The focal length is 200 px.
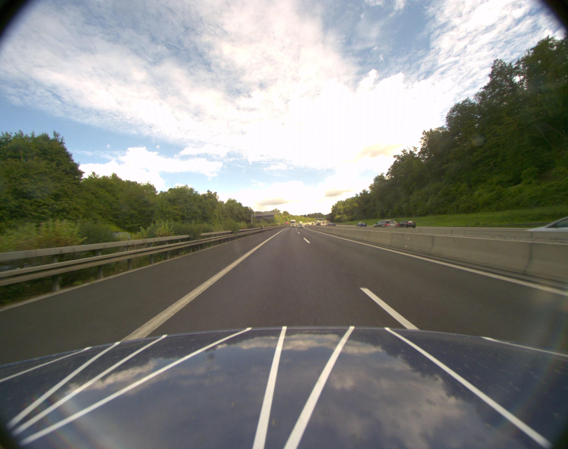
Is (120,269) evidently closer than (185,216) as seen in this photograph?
Yes

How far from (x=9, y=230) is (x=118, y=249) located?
965 inches

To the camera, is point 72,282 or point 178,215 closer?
point 72,282

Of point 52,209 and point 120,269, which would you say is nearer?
point 120,269

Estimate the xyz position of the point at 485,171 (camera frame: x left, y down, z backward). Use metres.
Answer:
(-52.43, -14.35, -52.24)

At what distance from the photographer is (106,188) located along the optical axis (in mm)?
37569

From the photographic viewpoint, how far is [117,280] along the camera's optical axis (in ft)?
22.8

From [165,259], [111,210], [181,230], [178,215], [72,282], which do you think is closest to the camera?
[72,282]

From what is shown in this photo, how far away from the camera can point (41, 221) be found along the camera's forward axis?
902 inches

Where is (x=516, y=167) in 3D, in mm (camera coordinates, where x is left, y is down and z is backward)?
(-49786, -12732, -42946)

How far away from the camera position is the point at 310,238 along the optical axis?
2245cm

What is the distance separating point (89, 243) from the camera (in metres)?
7.76

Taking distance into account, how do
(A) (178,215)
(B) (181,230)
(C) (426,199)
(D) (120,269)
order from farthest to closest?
(C) (426,199)
(A) (178,215)
(B) (181,230)
(D) (120,269)

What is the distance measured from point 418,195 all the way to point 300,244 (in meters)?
67.1

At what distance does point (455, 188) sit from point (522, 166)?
11989 mm

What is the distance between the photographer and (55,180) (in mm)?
25508

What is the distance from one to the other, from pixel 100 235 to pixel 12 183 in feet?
99.5

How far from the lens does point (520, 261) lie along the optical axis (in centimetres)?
550

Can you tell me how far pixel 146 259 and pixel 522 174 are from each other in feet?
216

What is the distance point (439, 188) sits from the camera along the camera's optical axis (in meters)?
59.8

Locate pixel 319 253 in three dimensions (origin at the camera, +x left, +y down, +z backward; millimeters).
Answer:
(-1901, 1467, -10903)

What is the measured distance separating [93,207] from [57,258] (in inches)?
1407

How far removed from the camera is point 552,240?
670 centimetres
